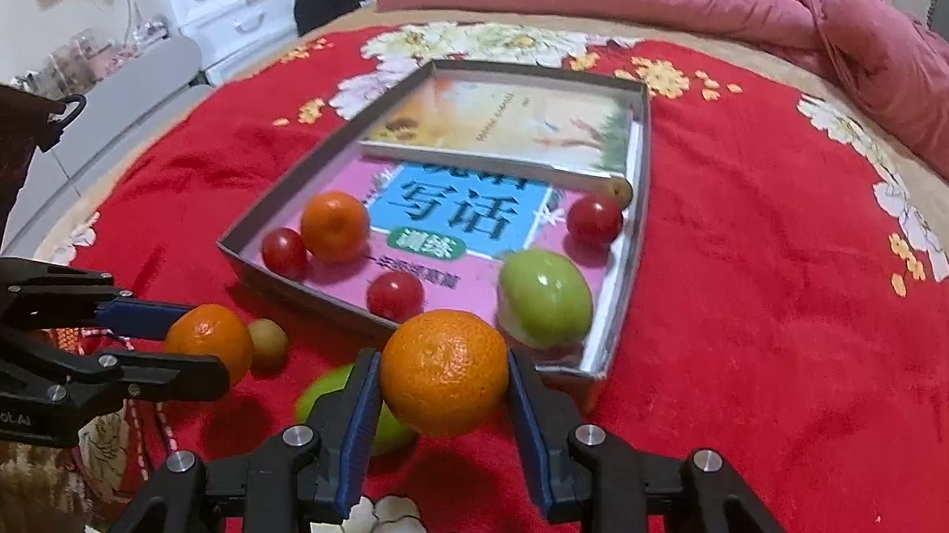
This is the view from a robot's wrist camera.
Q: I need the width of the green fruit at (542, 294). In centimetres, please.
A: 4.1 centimeters
Q: Figure out whether the green fruit at (542, 294) or the grey cardboard tray at (582, 380) is nearer the camera.
A: The grey cardboard tray
